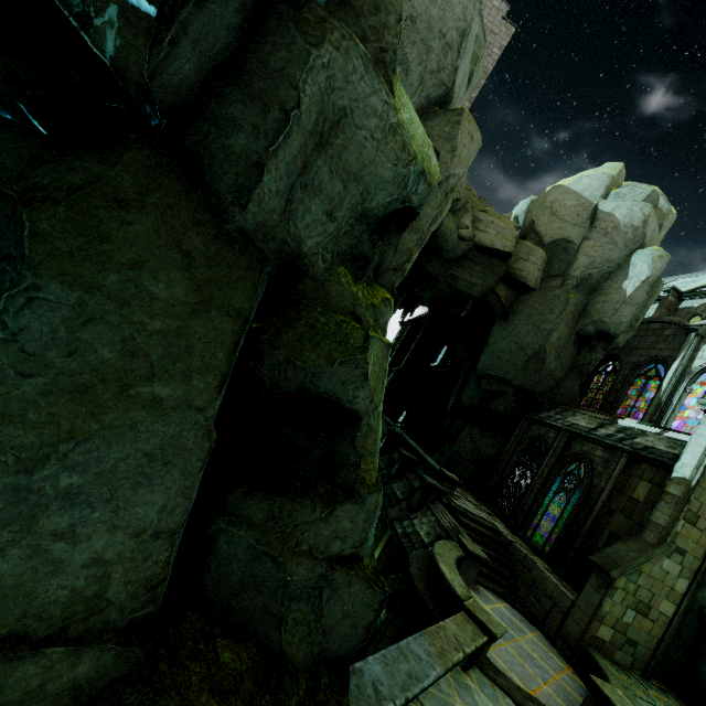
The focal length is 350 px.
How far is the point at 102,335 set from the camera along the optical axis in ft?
10.2

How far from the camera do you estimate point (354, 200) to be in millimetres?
5203

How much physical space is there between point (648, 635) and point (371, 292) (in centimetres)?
1430

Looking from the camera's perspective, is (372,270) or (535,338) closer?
(372,270)

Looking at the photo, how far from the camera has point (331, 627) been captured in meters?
4.41

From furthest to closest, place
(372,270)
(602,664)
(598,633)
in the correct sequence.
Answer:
(598,633)
(602,664)
(372,270)

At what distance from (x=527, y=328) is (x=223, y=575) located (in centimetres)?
2068

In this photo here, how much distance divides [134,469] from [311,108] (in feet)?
14.1

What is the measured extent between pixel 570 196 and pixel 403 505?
22.1m

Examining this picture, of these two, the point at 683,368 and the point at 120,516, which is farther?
the point at 683,368

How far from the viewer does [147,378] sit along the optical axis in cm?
327

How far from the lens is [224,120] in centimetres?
390

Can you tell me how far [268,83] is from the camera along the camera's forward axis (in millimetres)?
3873

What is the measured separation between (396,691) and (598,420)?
55.5 feet

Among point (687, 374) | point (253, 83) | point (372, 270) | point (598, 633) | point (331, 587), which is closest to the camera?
point (253, 83)

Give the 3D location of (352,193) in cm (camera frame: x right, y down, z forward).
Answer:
(-1, -231, 512)

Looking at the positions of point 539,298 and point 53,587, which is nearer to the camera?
point 53,587

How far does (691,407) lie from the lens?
29.8 meters

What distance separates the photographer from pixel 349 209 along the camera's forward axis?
5242 mm

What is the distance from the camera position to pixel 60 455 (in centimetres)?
287

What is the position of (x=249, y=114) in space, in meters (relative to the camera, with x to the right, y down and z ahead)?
(-1.14, -2.63, 3.88)

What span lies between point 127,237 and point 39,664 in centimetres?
356

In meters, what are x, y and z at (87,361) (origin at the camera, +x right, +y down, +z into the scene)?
(-2.27, 0.07, 3.02)
